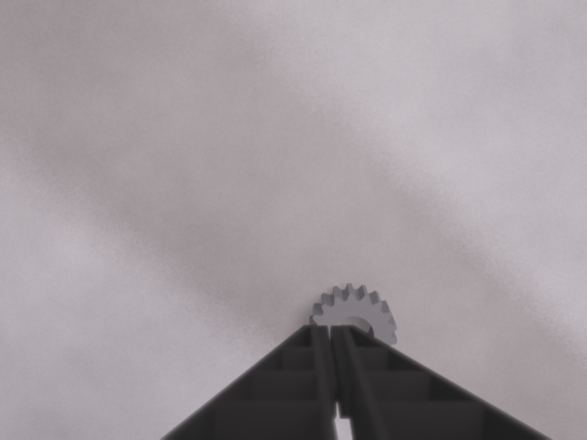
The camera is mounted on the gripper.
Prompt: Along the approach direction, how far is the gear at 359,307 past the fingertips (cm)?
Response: 5.3 cm

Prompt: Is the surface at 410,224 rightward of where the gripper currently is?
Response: Yes

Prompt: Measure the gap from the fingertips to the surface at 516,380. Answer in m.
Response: 0.107 m

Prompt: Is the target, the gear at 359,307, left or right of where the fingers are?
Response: Right

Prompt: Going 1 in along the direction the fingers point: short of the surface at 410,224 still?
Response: Yes

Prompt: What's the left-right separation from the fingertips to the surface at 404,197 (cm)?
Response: Right: 3.1 cm

